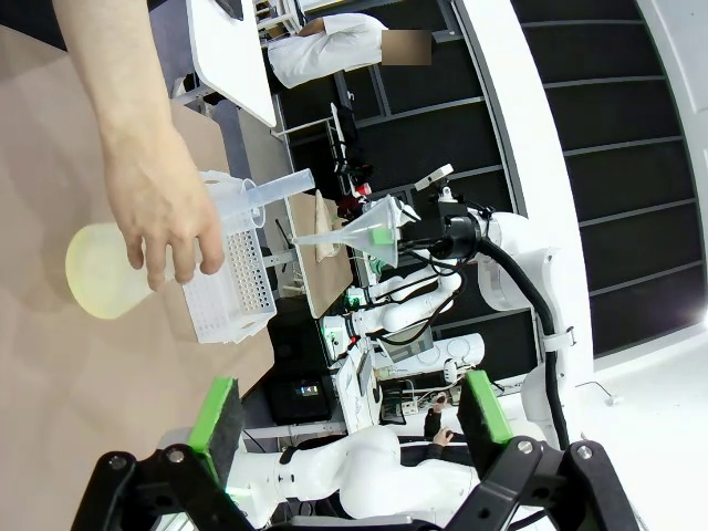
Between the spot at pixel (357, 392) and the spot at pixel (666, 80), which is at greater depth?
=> The spot at pixel (666, 80)
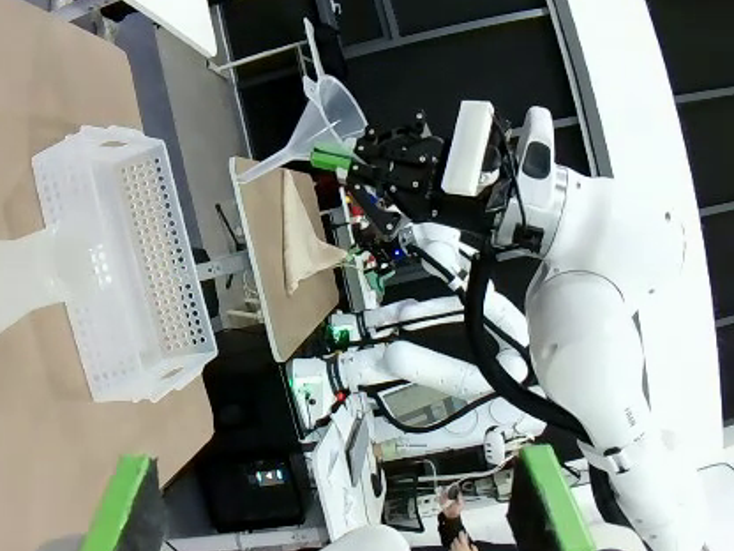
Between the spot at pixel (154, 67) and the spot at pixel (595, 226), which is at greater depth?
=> The spot at pixel (154, 67)
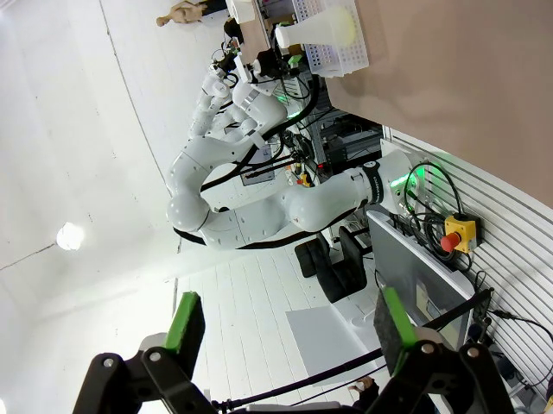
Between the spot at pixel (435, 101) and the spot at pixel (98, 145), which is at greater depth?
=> The spot at pixel (98, 145)
